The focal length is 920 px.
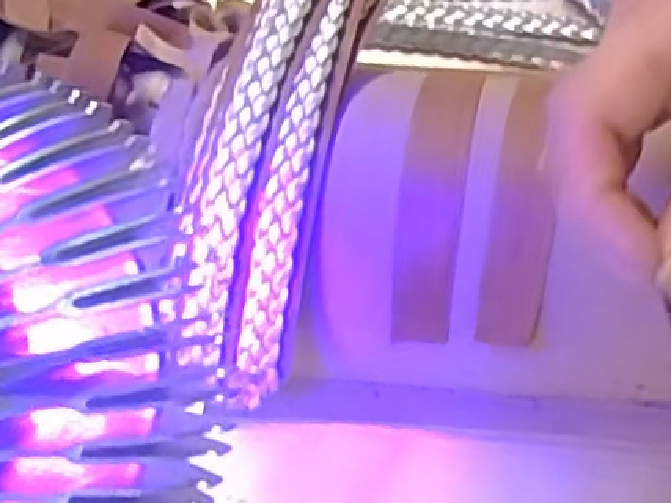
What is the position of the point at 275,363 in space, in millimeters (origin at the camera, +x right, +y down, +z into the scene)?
(-18, 35, 297)

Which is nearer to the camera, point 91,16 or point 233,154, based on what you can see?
point 233,154

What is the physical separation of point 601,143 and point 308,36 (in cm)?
14.3

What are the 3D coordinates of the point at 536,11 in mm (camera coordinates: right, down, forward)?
(94, -112, 420)

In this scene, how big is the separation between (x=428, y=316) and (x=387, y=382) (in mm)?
65

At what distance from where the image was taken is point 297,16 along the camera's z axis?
30.2 cm

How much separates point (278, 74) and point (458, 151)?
0.207 feet

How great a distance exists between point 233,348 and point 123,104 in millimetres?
189

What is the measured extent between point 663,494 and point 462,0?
23.6 cm

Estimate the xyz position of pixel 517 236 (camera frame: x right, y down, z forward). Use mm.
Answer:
(60, -5, 296)

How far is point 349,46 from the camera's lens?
0.303m

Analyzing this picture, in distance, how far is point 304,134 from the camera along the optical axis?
289 mm

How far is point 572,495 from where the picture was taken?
0.356m

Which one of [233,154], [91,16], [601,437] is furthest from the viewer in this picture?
[91,16]

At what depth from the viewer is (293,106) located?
0.955ft

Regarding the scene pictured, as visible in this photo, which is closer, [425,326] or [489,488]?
[425,326]

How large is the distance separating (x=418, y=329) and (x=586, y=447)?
0.095 m

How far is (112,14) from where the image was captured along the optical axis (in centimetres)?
41.9

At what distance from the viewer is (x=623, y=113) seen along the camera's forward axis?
181 mm

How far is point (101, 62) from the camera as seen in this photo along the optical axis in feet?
1.355

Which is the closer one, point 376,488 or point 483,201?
point 483,201

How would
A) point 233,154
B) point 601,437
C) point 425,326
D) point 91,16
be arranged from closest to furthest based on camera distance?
point 233,154 < point 425,326 < point 601,437 < point 91,16

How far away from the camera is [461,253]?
301 mm
